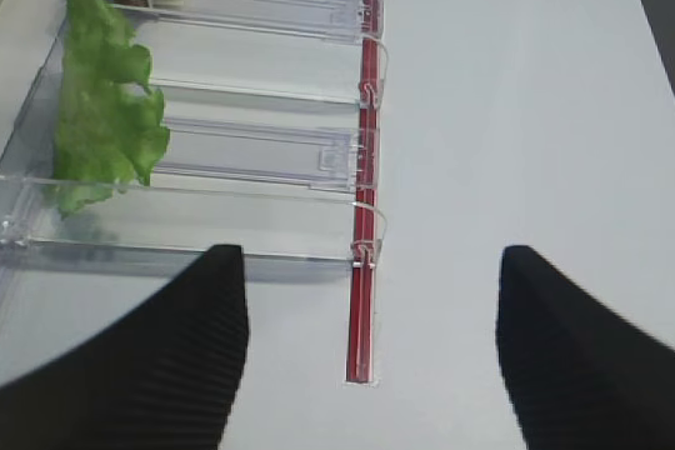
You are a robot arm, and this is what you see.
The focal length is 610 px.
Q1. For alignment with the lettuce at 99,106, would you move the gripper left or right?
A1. left

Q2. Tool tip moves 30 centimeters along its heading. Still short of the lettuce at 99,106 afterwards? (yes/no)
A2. no

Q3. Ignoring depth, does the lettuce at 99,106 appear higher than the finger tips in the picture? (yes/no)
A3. yes

